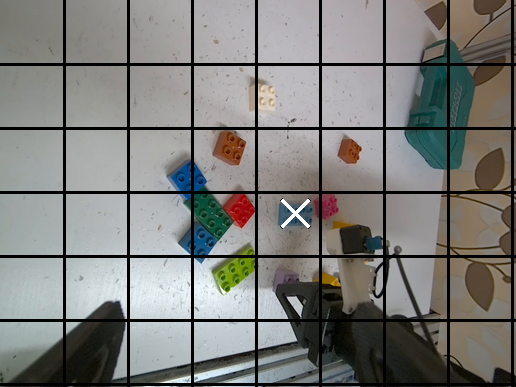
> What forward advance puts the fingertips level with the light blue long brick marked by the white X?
251 mm
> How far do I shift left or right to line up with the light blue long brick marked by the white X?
89 mm right
